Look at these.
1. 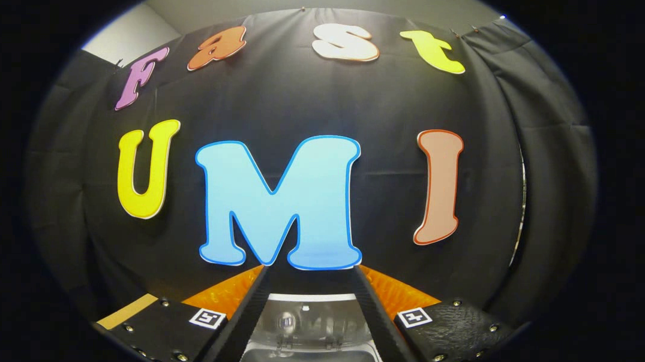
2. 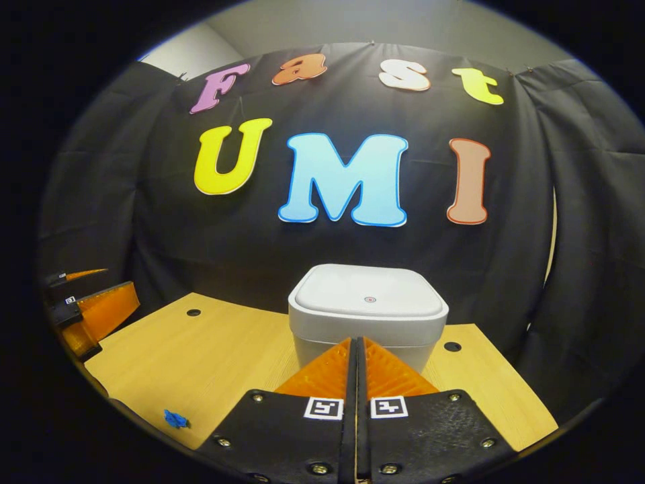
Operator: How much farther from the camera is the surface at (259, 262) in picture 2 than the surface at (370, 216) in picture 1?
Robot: 29.0 cm
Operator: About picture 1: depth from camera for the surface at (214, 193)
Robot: ~33.6 cm
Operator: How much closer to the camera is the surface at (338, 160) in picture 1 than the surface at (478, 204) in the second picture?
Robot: 14.0 cm
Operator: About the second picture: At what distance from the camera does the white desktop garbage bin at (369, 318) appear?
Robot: ~20.1 cm
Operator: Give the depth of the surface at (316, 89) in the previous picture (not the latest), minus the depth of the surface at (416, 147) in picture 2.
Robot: -12.7 cm
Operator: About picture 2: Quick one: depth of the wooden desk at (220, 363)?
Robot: ~38.3 cm
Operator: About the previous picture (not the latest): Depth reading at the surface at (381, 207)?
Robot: ~35.5 cm
